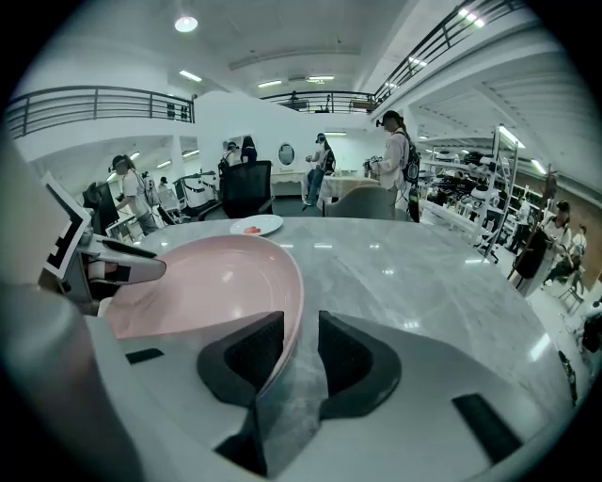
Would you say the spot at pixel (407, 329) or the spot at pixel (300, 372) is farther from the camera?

the spot at pixel (407, 329)

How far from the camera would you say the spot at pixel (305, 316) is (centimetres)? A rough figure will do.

16 cm

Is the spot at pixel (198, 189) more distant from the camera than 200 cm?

yes

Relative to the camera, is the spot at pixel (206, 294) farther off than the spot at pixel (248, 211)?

no

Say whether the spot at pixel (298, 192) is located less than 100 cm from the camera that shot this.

no

